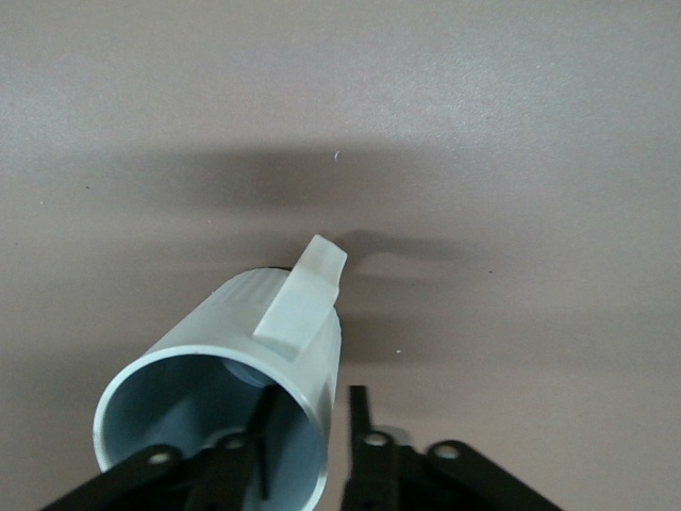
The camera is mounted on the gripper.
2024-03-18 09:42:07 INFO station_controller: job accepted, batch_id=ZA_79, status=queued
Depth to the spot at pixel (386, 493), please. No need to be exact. 0.09 meters
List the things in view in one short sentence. A pale mug with a handle, black gripper fingers and a plain greyish-beige surface are in view.
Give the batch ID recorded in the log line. The batch ID is ZA_79.
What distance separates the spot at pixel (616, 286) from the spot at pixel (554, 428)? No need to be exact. 0.09 meters
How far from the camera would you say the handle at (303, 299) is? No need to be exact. 0.16 meters
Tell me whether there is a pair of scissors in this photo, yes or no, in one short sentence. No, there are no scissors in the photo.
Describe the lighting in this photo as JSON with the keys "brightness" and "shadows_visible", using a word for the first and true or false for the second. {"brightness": "dim", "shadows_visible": true}
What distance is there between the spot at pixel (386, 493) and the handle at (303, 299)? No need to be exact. 0.08 meters
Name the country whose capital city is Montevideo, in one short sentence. Montevideo is the capital of Uruguay.
